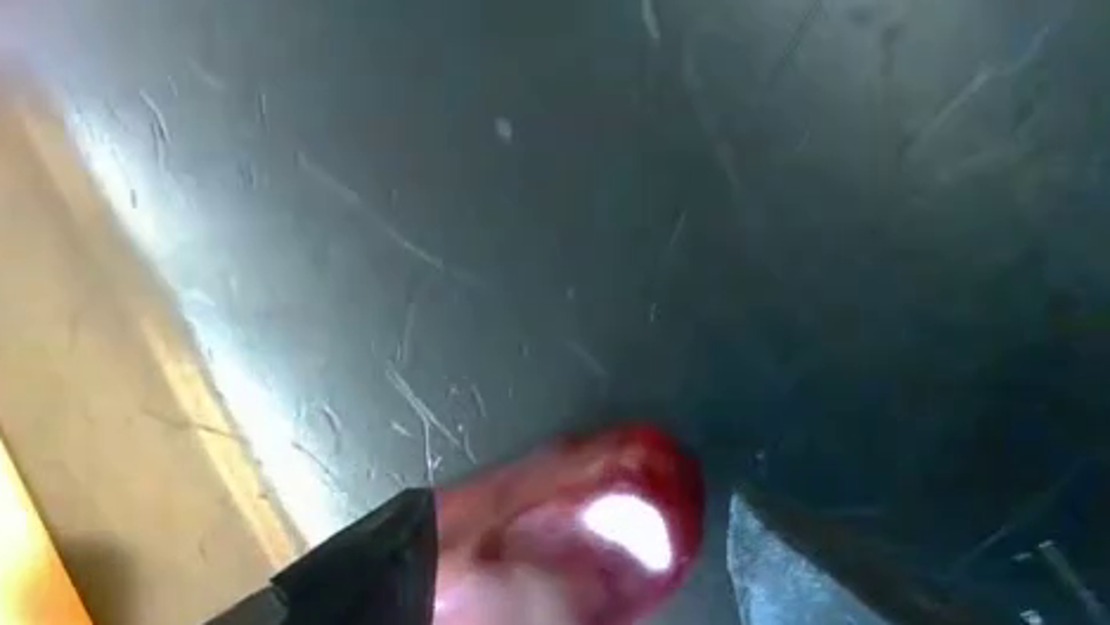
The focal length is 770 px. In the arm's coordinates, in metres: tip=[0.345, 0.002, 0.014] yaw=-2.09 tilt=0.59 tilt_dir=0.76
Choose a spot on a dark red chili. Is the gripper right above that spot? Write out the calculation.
Dark red chili: pixel (578, 557)
Spot straight below the gripper: (612, 516)
Gap right in the image: about -0.004 m
Gap up in the image: about -0.007 m
Image right, in the arm's axes = (cos(yaw), sin(yaw)) = (cos(-2.09), sin(-2.09)) = (-0.496, -0.868)
Image up, in the arm's axes = (-sin(yaw), cos(yaw)) = (0.868, -0.496)
Move = gap right * image right + gap up * image up = -0.004 * (-0.496, -0.868) + (-0.007) * (0.868, -0.496) = (-0.004, 0.007) m
Goal = tip + move = (0.345, 0.002) + (-0.004, 0.007) = (0.341, 0.009) m
Distance to move = sqrt((-0.004)^2 + 0.007^2) = 0.008 m
Lined up (within 0.02 m)? 0.008 < 0.02, so yes
